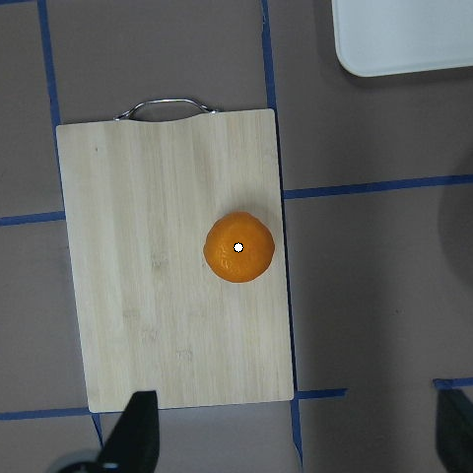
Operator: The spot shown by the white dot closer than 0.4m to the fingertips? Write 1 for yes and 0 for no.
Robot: 1
